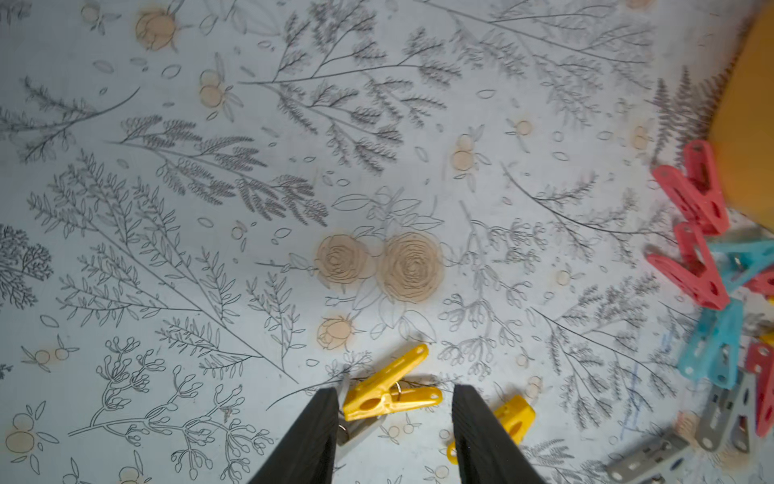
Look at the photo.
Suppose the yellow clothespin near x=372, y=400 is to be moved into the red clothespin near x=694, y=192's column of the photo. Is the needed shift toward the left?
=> no
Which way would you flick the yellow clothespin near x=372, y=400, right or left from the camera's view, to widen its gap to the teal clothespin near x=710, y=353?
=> left
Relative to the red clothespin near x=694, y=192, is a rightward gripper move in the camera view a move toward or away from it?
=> toward
